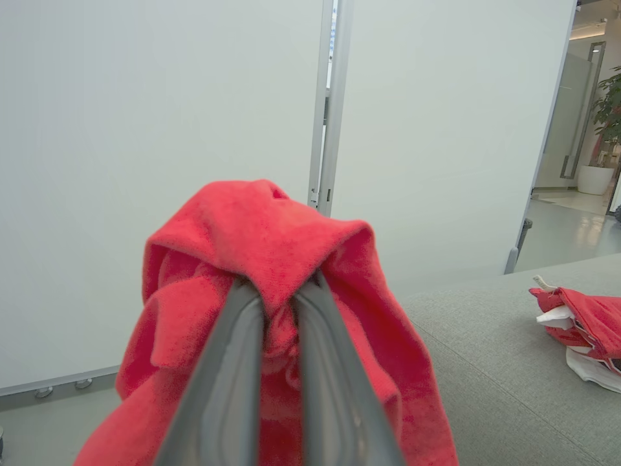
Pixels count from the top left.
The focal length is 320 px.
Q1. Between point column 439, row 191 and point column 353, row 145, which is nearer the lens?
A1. I'd say point column 353, row 145.

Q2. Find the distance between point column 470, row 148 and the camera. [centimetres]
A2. About 111.2cm.

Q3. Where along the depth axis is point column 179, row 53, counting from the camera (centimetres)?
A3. Roughly 59.0cm from the viewpoint.

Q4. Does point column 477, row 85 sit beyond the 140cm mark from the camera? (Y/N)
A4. N

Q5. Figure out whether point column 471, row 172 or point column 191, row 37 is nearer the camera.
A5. Going with point column 191, row 37.

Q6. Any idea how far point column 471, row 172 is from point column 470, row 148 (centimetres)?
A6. I get 8.5cm.

